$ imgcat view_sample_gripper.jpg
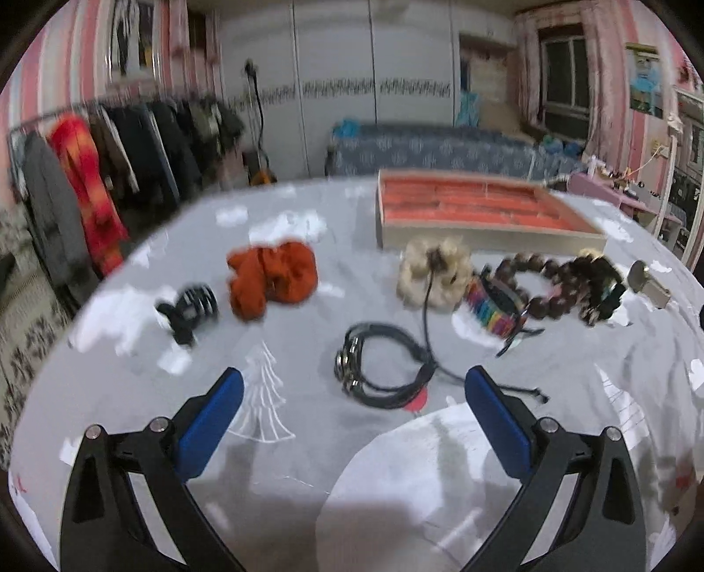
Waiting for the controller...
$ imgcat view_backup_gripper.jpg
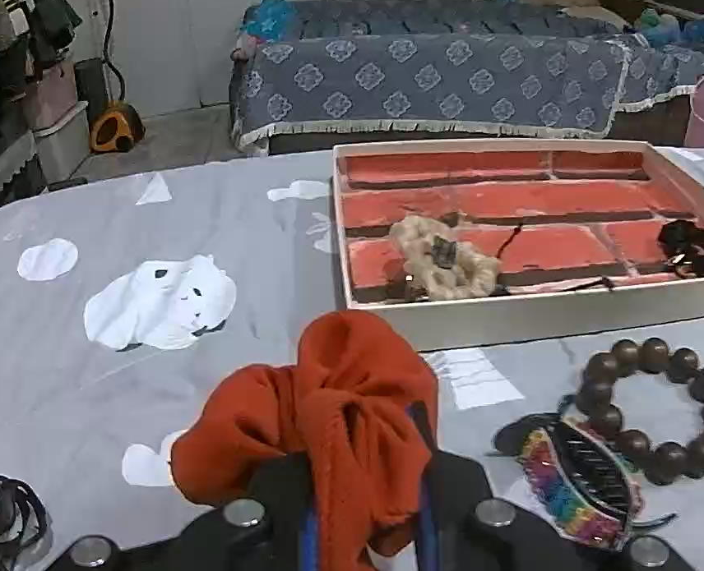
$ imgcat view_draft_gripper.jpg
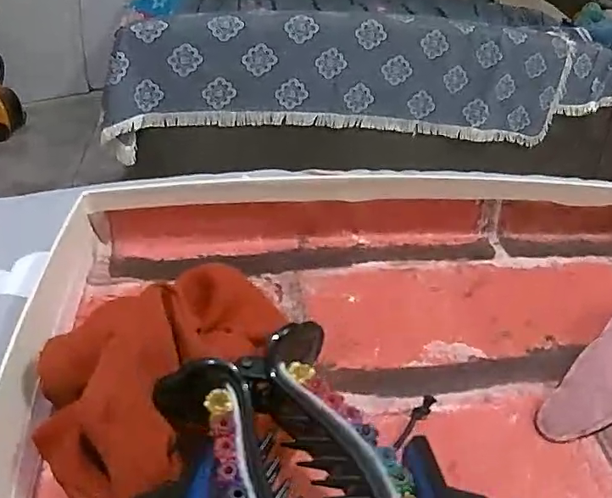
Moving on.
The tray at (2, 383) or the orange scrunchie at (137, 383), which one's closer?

the orange scrunchie

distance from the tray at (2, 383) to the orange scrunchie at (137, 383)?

around 5.8 cm

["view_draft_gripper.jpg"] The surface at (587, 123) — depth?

around 151.8 cm

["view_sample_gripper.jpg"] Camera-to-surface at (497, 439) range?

around 7.2 cm

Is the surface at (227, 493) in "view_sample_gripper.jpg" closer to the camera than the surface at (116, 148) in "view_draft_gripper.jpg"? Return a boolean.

true

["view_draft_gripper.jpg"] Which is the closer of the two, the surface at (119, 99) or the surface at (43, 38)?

the surface at (119, 99)

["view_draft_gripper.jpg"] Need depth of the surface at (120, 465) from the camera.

around 10.7 cm

